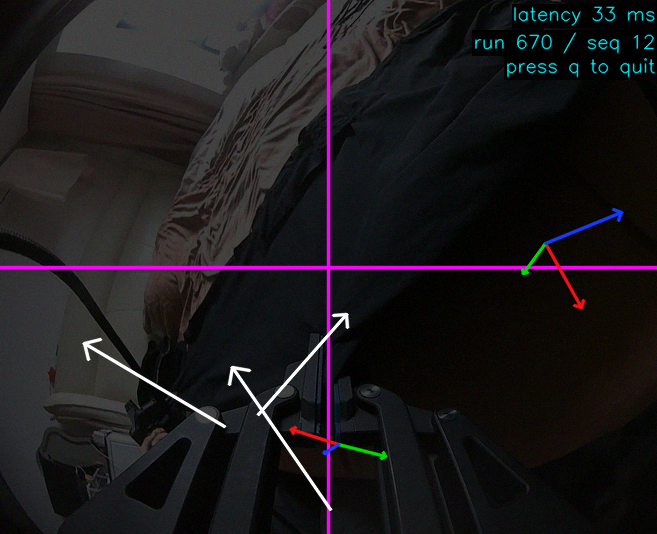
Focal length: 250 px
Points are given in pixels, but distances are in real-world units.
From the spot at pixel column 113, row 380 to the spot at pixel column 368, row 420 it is 1125mm.
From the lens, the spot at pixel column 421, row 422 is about 69mm away.
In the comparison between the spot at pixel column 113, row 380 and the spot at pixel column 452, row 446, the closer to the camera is the spot at pixel column 452, row 446.
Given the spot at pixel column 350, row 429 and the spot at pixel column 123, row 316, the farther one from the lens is the spot at pixel column 123, row 316.
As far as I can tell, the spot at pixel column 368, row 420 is 73mm from the camera.
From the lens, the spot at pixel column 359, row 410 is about 78mm away.
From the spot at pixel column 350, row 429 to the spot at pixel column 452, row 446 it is 32mm.
